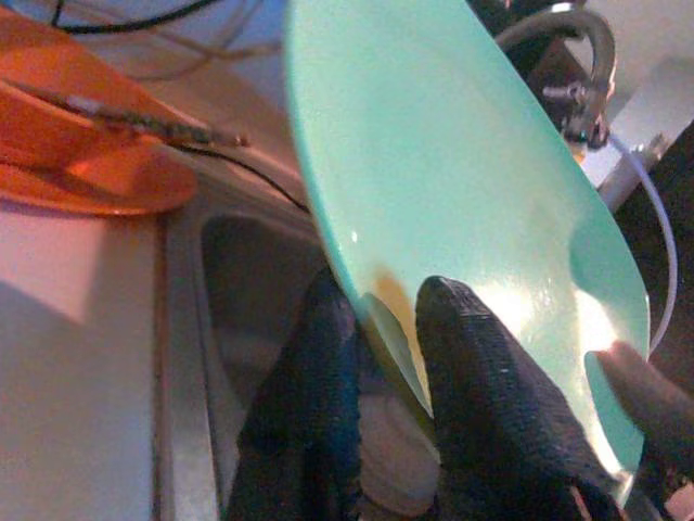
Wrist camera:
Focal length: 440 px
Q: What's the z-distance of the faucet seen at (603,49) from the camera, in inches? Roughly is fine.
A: 13
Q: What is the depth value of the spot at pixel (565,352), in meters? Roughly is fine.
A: 0.19
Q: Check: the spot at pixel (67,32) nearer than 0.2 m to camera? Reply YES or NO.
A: NO
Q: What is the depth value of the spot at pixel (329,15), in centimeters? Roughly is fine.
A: 12
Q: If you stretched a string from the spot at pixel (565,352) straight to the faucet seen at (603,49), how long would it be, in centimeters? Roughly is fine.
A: 27
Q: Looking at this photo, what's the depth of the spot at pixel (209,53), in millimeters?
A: 448
